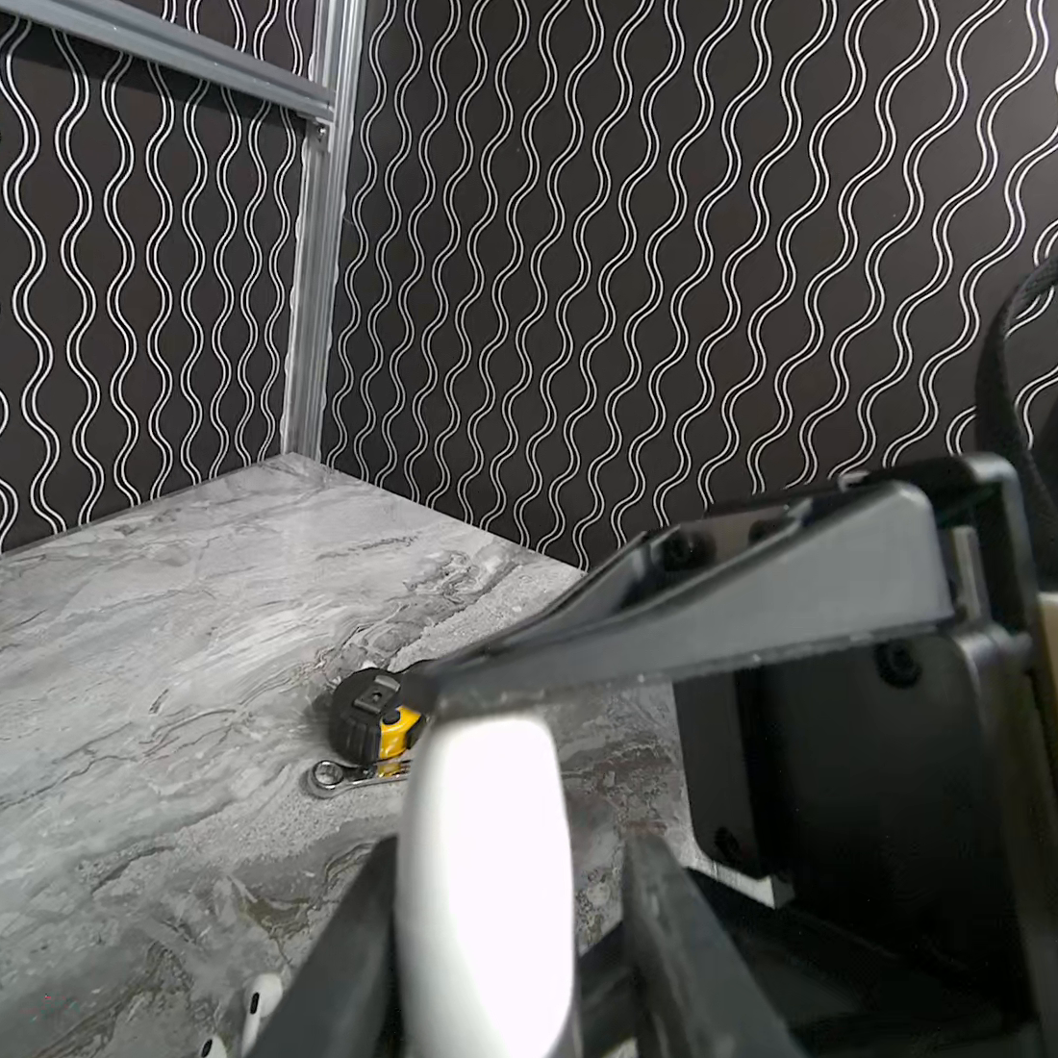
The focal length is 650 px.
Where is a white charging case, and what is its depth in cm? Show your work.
Location: (487, 894)
Edges: (396, 922), (575, 914)
Size in the image = √((575 - 396)² + (922 - 914)²) = 179 px
True size ≈ 2.2 cm
Depth = focal length × true size / size in the image = 650 × 2.2 / 179 = 8.0 cm
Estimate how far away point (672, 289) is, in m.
0.678
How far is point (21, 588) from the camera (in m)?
0.508
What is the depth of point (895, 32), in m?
0.549
